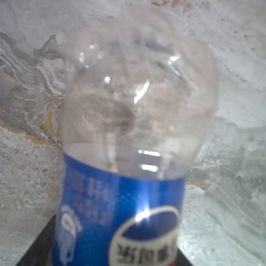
i need the depth for the point at [46, 213]
I need it in m. Format: JSON
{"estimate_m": 0.090}
The point at [2, 24] or the point at [233, 123]: which one is nearer the camera? Format: JSON
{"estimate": "point at [2, 24]"}
So how far away from us is the point at [72, 88] in this picture, in m? Format: JSON
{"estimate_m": 0.095}
how far behind the point at [68, 107], depth-wise, is the point at [263, 104], in m? Format: JSON
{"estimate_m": 0.036}
What's the range from the camera to the point at [33, 152], in m? Format: JSON
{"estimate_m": 0.088}
How far is the point at [68, 107] from the point at [263, 104], in m? Format: JSON
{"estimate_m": 0.140}
